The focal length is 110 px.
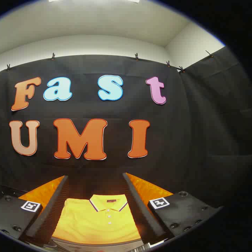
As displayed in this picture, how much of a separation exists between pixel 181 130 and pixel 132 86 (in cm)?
63.3

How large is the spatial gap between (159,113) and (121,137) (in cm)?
40.8

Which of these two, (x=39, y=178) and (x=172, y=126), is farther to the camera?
(x=172, y=126)

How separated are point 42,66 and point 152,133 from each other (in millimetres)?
1250

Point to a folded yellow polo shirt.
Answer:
(96,219)

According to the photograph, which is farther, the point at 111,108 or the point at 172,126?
the point at 172,126

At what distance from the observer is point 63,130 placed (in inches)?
27.69

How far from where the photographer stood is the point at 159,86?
0.98m

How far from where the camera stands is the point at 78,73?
2.642ft

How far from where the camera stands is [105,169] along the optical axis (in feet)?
2.52

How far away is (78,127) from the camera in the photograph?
738 mm

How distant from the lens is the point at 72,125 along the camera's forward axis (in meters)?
0.72

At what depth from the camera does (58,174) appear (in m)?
0.66

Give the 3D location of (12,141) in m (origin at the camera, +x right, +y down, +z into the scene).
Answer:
(-0.915, 0.148, 0.567)

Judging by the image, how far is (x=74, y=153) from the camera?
709 mm

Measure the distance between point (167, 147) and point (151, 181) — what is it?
363 mm

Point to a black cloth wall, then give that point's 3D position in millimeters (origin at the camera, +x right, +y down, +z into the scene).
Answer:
(91, 140), at (-237, 114, 752)

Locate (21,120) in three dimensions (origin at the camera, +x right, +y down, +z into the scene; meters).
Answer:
(-0.816, -0.054, 0.614)
